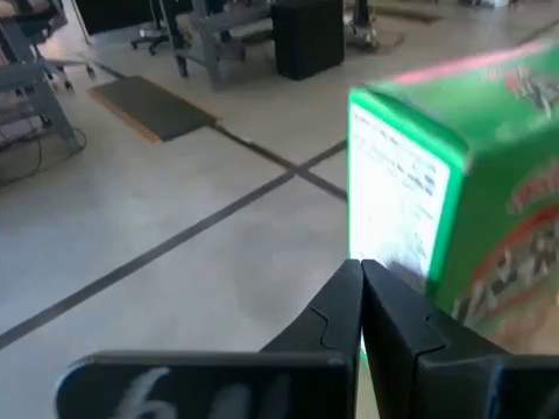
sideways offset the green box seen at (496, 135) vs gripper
right: 2.0 cm
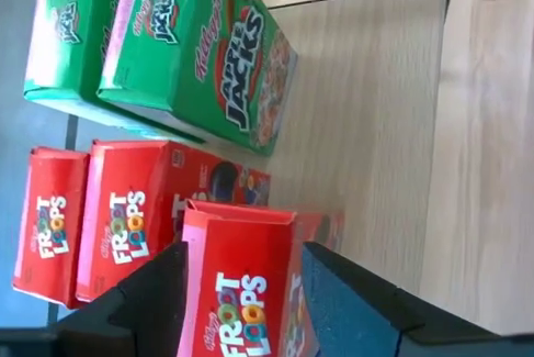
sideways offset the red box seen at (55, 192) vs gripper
left: 8.2 cm
